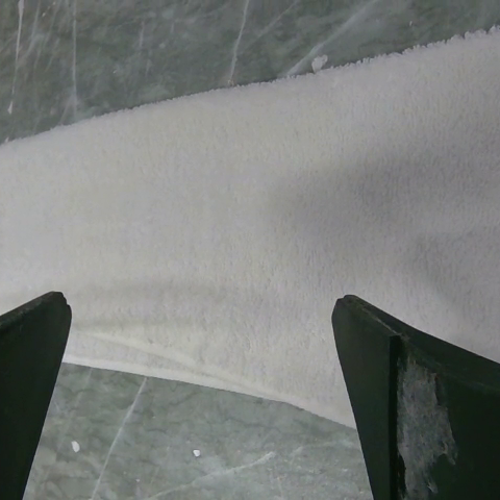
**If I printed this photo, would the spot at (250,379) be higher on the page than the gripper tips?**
no

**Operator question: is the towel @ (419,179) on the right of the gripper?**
yes

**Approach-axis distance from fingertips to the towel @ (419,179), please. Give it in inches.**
2.3 in

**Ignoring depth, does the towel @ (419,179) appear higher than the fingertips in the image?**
yes

